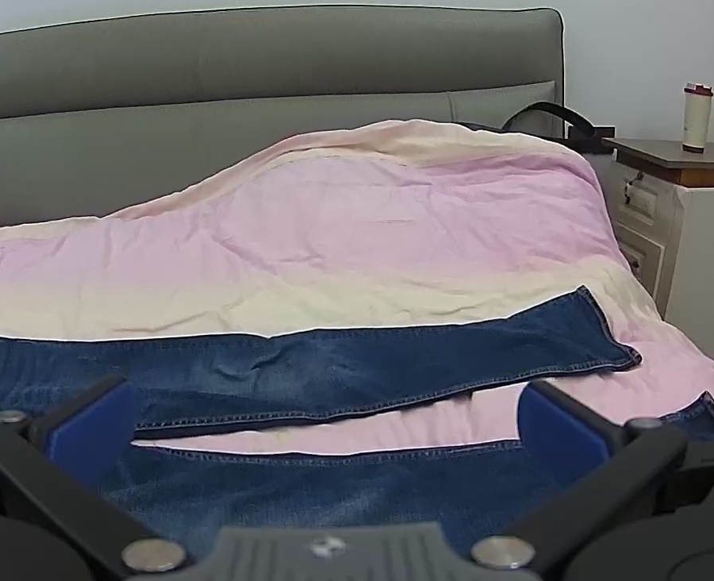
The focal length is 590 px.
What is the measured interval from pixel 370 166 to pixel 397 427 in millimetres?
691

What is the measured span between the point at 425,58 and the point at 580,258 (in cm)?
68.0

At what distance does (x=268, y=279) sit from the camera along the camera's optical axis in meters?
0.963

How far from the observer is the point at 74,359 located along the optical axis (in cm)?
73.5

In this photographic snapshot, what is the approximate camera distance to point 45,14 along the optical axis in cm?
134.8

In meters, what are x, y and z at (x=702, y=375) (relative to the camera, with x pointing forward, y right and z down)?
(0.726, 0.483, 0.127)

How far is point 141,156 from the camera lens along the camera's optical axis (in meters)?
1.325

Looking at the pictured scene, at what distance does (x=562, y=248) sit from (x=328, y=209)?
17.54 inches

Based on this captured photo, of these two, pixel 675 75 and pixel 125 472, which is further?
pixel 675 75

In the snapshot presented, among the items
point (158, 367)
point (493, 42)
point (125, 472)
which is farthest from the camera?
point (493, 42)

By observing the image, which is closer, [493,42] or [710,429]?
[710,429]

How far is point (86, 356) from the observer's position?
0.747 metres

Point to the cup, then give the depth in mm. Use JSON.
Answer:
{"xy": [697, 117], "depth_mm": 1417}

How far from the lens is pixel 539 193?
116.8cm

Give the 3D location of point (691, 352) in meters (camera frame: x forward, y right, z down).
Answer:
(0.796, 0.506, 0.101)

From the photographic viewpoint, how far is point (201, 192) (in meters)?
1.271

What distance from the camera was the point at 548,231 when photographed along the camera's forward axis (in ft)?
3.559

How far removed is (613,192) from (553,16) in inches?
21.28
